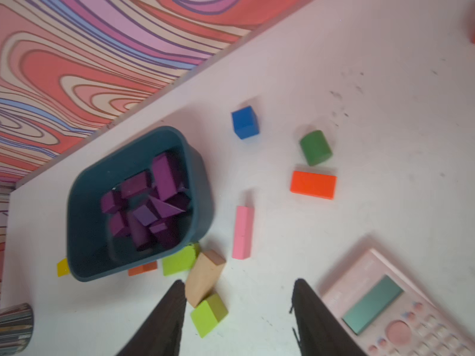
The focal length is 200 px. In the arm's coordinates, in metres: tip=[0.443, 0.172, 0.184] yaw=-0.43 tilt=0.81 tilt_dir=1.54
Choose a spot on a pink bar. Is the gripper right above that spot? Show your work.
Pink bar: pixel (245, 213)
Going straight down, the gripper lands at: (291, 257)
Offset right in the picture ≈ -0.051 m
Offset up in the picture ≈ 0.050 m
Picture right, in the arm's axes = (cos(yaw), sin(yaw)) = (cos(-0.43), sin(-0.43)) = (0.909, -0.417)
Picture up, in the arm's axes = (-sin(yaw), cos(yaw)) = (0.417, 0.909)
Move = offset right × picture right + offset up × picture up = -0.051 × (0.909, -0.417) + 0.050 × (0.417, 0.909) = (-0.026, 0.067) m
Goal = tip + move = (0.443, 0.172) + (-0.026, 0.067) = (0.417, 0.239) m
Length of the move = √((-0.026)² + 0.067²) = 0.072 m
Lined up (within 0.02 m)? 0.072 ≥ 0.02, so no
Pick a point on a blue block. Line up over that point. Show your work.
Blue block: pixel (245, 120)
Going straight down, the gripper lands at: (291, 257)
Offset right in the picture ≈ -0.048 m
Offset up in the picture ≈ 0.169 m
Picture right, in the arm's axes = (cos(yaw), sin(yaw)) = (cos(-0.43), sin(-0.43)) = (0.909, -0.417)
Picture up, in the arm's axes = (-sin(yaw), cos(yaw)) = (0.417, 0.909)
Move = offset right × picture right + offset up × picture up = -0.048 × (0.909, -0.417) + 0.169 × (0.417, 0.909) = (0.027, 0.174) m
Goal = tip + move = (0.443, 0.172) + (0.027, 0.174) = (0.470, 0.346) m
Length of the move = √(0.027² + 0.174²) = 0.176 m
Lined up already (within 0.02 m)? 0.176 ≥ 0.02, so no
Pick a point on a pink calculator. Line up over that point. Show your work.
Pink calculator: pixel (391, 319)
Going straight down, the gripper lands at: (291, 257)
Offset right in the picture ≈ 0.093 m
Offset up in the picture ≈ -0.047 m
Picture right, in the arm's axes = (cos(yaw), sin(yaw)) = (cos(-0.43), sin(-0.43)) = (0.909, -0.417)
Picture up, in the arm's axes = (-sin(yaw), cos(yaw)) = (0.417, 0.909)
Move = offset right × picture right + offset up × picture up = 0.093 × (0.909, -0.417) + (-0.047) × (0.417, 0.909) = (0.065, -0.082) m
Goal = tip + move = (0.443, 0.172) + (0.065, -0.082) = (0.508, 0.090) m
Length of the move = √(0.065² + (-0.082)²) = 0.105 m
Lined up already (within 0.02 m)? 0.105 ≥ 0.02, so no
